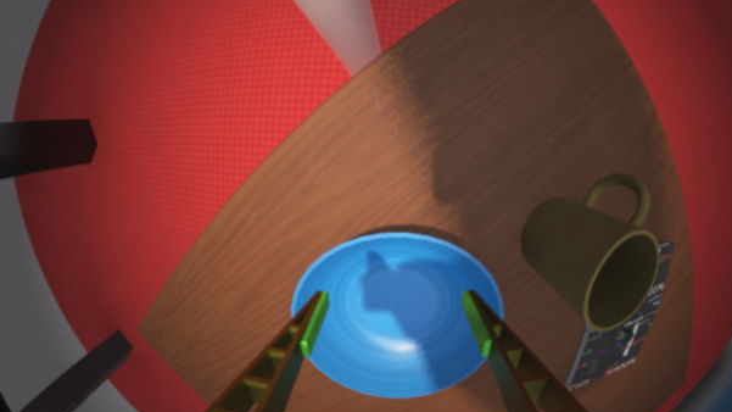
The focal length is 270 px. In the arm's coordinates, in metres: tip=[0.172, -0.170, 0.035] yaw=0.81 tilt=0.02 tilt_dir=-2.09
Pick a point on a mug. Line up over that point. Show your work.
Mug: pixel (585, 245)
Where the gripper would land: (397, 238)
Error right in the image ≈ 0.120 m
Error up in the image ≈ 0.006 m (measured parallel to the ground, though from here the point appears below the landing spot)
Image right, in the arm's axes = (cos(yaw), sin(yaw)) = (cos(0.81), sin(0.81)) = (0.689, 0.724)
Image up, in the arm's axes = (-sin(yaw), cos(yaw)) = (-0.724, 0.689)
Move = error right × image right + error up × image up = 0.120 × (0.689, 0.724) + 0.006 × (-0.724, 0.689) = (0.078, 0.091) m
Goal = tip + move = (0.172, -0.170) + (0.078, 0.091) = (0.250, -0.079) m
Length of the move = √(0.078² + 0.091²) = 0.120 m
Lined up already (within 0.02 m)? 0.120 ≥ 0.02, so no
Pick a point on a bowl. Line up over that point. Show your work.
Bowl: pixel (396, 313)
Where the gripper would land: (397, 238)
Error right in the image ≈ -0.002 m
Error up in the image ≈ -0.090 m
Image right, in the arm's axes = (cos(yaw), sin(yaw)) = (cos(0.81), sin(0.81)) = (0.689, 0.724)
Image up, in the arm's axes = (-sin(yaw), cos(yaw)) = (-0.724, 0.689)
Move = error right × image right + error up × image up = -0.002 × (0.689, 0.724) + (-0.090) × (-0.724, 0.689) = (0.064, -0.063) m
Goal = tip + move = (0.172, -0.170) + (0.064, -0.063) = (0.236, -0.233) m
Length of the move = √(0.064² + (-0.063)²) = 0.090 m
Lined up already (within 0.02 m)? 0.090 ≥ 0.02, so no
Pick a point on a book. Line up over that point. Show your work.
Book: pixel (603, 345)
Where the gripper would land: (397, 238)
Error right in the image ≈ 0.267 m
Error up in the image ≈ -0.175 m
Image right, in the arm's axes = (cos(yaw), sin(yaw)) = (cos(0.81), sin(0.81)) = (0.689, 0.724)
Image up, in the arm's axes = (-sin(yaw), cos(yaw)) = (-0.724, 0.689)
Move = error right × image right + error up × image up = 0.267 × (0.689, 0.724) + (-0.175) × (-0.724, 0.689) = (0.311, 0.073) m
Goal = tip + move = (0.172, -0.170) + (0.311, 0.073) = (0.483, -0.097) m
Length of the move = √(0.311² + 0.073²) = 0.319 m
Lined up already (within 0.02 m)? 0.319 ≥ 0.02, so no
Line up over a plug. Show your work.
Plug: pixel (624, 335)
Where the gripper would land: (397, 238)
Error right in the image ≈ 0.290 m
Error up in the image ≈ -0.157 m
Image right, in the arm's axes = (cos(yaw), sin(yaw)) = (cos(0.81), sin(0.81)) = (0.689, 0.724)
Image up, in the arm's axes = (-sin(yaw), cos(yaw)) = (-0.724, 0.689)
Move = error right × image right + error up × image up = 0.290 × (0.689, 0.724) + (-0.157) × (-0.724, 0.689) = (0.313, 0.102) m
Goal = tip + move = (0.172, -0.170) + (0.313, 0.102) = (0.485, -0.068) m
Length of the move = √(0.313² + 0.102²) = 0.329 m
Lined up already (within 0.02 m)? 0.329 ≥ 0.02, so no
